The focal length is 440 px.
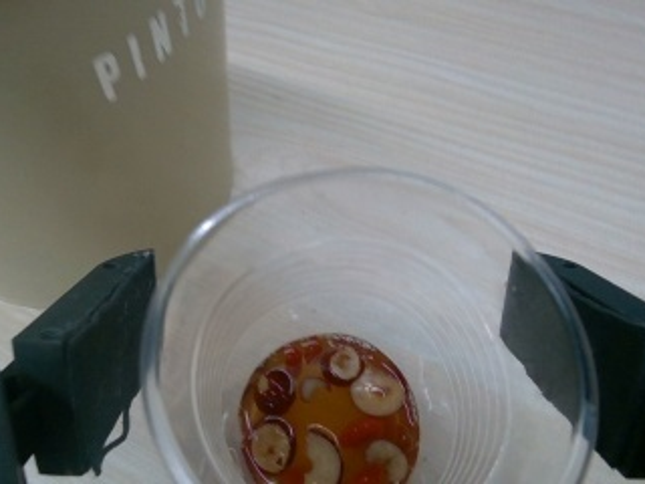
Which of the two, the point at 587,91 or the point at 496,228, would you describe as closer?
the point at 496,228

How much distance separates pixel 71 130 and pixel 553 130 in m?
0.235

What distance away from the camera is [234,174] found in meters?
0.212

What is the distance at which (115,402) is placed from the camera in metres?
0.075

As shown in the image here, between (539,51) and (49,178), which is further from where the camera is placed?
(539,51)

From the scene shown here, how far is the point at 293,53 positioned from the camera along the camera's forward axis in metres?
0.271

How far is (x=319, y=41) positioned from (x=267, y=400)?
0.248 metres

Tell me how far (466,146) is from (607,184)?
0.226ft

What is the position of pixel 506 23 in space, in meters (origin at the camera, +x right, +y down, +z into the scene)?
(0.124, -0.148, 0.305)

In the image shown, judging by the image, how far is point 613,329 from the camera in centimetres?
7.4

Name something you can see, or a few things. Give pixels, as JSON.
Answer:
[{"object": "clear cup", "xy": [369, 323]}]

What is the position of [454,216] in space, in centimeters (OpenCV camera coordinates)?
(6.0, -1.1, 20.4)

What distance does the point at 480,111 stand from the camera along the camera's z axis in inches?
9.82

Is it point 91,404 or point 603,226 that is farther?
point 603,226

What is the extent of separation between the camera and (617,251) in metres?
0.201

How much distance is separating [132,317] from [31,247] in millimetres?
80

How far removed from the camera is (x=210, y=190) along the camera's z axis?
182mm

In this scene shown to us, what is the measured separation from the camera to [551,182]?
0.222m
